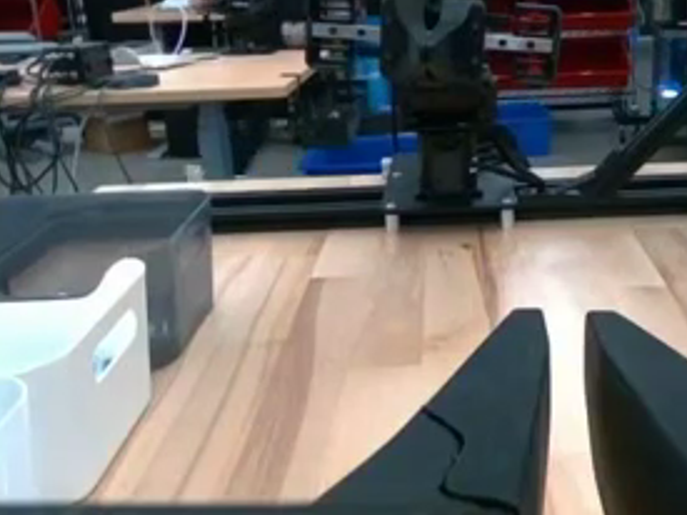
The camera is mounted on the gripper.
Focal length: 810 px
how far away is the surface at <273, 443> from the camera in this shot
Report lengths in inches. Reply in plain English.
The range from the camera to the surface at <273, 443> is 18.0 inches.
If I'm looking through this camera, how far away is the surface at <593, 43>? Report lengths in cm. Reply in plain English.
The distance from the camera to the surface at <593, 43> is 444.6 centimetres.
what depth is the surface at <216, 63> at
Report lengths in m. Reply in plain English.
Along the camera's viewing axis, the surface at <216, 63> is 2.456 metres out.
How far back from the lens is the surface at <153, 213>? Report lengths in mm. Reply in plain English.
The surface at <153, 213> appears at a camera distance of 645 millimetres.
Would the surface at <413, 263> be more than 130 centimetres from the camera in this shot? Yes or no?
No
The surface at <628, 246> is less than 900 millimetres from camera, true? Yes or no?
Yes
